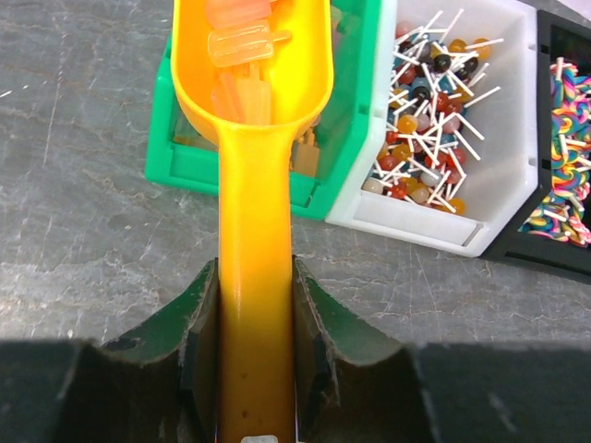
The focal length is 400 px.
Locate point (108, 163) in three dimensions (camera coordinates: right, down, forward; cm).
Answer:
(-12.7, -3.9, 26.0)

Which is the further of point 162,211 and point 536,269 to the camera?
point 536,269

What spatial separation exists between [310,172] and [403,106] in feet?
0.277

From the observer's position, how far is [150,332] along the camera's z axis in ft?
0.261

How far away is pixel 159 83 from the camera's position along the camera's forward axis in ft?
0.673

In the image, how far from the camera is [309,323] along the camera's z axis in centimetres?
8.8

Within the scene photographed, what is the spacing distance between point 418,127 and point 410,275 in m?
0.112

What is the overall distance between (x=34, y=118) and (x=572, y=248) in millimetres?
394

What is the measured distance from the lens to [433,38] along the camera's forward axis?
12.48 inches

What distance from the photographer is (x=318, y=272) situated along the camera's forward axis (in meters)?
0.291

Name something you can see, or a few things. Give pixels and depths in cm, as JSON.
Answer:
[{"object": "orange scoop", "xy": [252, 138], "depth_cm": 13.1}, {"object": "green bin", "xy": [356, 102], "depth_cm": 23.9}]

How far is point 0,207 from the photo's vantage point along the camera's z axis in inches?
9.21

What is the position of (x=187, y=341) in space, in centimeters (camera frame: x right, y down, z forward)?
(-2.1, 2.3, 7.5)

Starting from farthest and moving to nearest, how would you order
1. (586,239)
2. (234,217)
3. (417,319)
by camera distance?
(586,239), (417,319), (234,217)

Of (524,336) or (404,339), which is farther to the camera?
(524,336)

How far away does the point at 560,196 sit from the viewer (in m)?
0.336

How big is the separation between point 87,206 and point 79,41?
0.123m

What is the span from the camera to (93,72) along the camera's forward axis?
27.0cm
